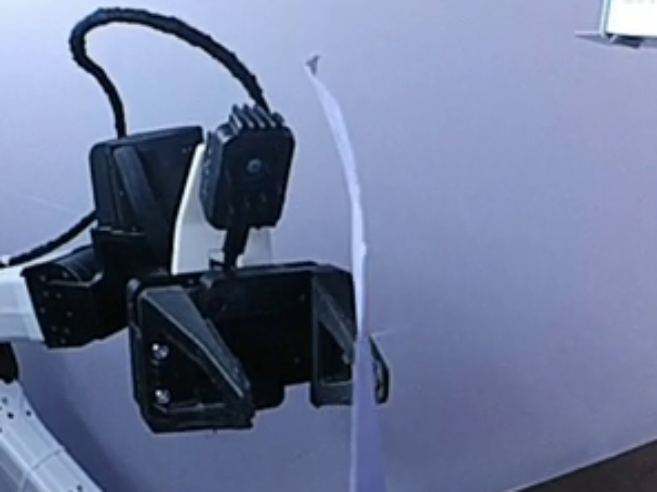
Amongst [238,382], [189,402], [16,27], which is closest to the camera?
[238,382]

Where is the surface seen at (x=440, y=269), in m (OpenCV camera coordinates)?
(0.122, 0.025, 0.815)

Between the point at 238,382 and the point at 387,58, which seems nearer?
the point at 238,382

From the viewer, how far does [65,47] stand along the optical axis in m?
0.69

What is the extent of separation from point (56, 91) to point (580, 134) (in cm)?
56.9

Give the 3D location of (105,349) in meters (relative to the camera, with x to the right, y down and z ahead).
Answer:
(-0.227, 0.103, 0.739)

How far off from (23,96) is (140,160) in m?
0.37

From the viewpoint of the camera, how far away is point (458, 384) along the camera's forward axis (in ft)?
2.76

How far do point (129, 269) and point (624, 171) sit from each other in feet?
2.08

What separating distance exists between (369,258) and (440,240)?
3.20 inches

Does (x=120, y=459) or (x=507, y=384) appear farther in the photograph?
(x=507, y=384)

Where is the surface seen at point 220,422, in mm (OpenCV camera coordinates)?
(-44, 72, 302)

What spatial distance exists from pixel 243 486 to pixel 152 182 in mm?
498

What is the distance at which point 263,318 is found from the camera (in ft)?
1.16

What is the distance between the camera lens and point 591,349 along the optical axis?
34.49 inches

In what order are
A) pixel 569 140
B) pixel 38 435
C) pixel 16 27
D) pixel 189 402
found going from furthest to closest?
pixel 569 140, pixel 16 27, pixel 38 435, pixel 189 402

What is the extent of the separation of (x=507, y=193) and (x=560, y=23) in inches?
8.09

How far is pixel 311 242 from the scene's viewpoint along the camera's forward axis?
777 millimetres

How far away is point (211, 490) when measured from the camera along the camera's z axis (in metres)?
0.79

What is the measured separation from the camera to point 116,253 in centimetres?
43.3

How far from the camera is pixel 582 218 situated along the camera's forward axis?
2.775ft

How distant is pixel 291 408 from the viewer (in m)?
0.80

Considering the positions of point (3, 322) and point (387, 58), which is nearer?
point (3, 322)
